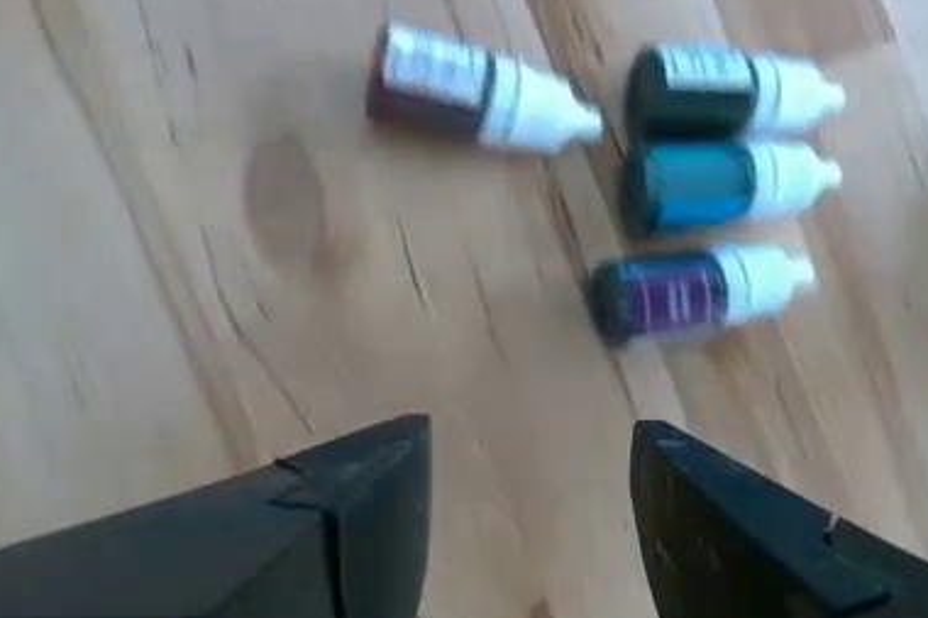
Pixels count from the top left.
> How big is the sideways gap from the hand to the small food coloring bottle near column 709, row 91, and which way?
40 millimetres right
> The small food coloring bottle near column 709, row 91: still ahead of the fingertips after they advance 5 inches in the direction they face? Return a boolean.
false
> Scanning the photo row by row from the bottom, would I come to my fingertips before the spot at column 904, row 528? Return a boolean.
false
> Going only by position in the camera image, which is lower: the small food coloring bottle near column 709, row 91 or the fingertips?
the fingertips
